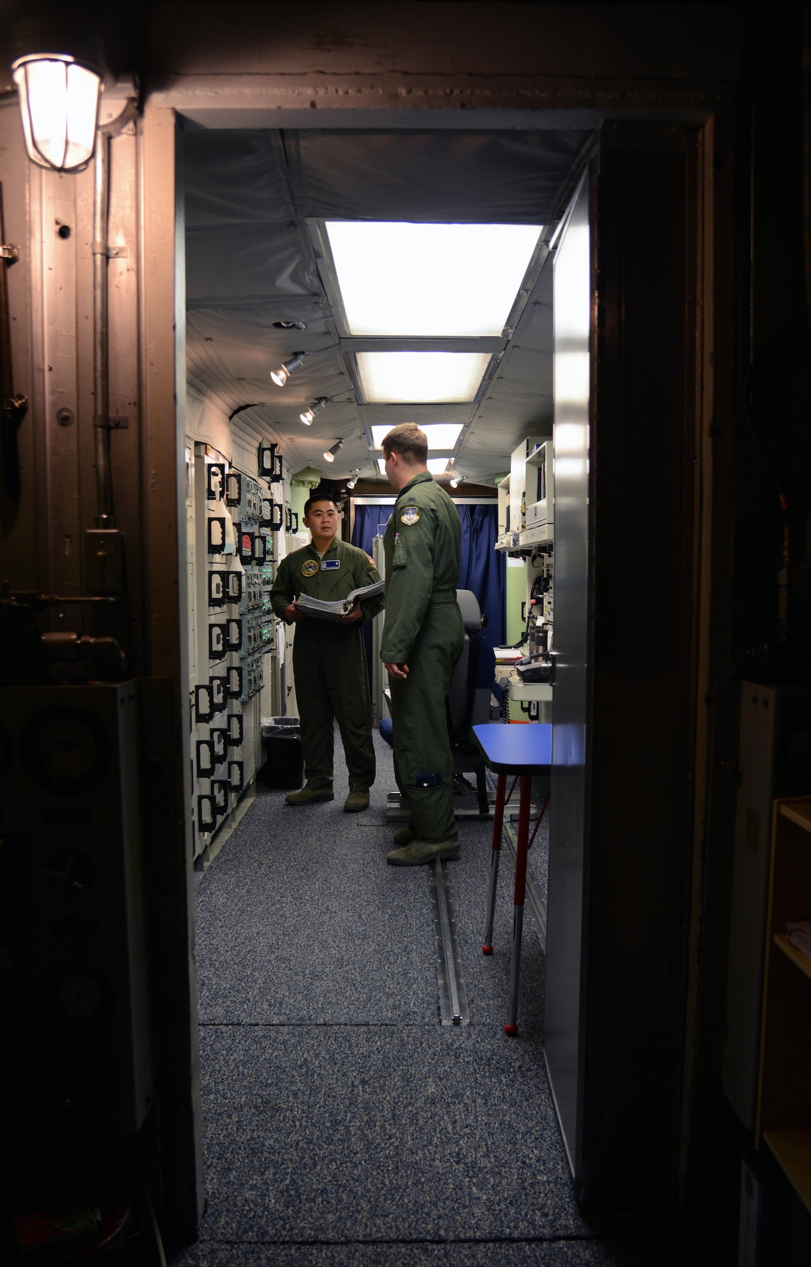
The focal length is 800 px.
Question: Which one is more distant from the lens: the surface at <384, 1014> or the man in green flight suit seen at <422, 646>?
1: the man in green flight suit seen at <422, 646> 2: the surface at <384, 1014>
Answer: 1

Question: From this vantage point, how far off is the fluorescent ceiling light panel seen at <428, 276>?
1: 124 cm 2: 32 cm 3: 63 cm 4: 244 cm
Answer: 4

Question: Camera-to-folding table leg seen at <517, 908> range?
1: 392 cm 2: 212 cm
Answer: 2

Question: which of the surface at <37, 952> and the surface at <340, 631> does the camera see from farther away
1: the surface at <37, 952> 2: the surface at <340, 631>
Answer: 2

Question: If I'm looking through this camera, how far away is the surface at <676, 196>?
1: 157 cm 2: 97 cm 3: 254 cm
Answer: 1

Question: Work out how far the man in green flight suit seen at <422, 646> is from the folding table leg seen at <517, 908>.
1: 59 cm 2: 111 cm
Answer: 2

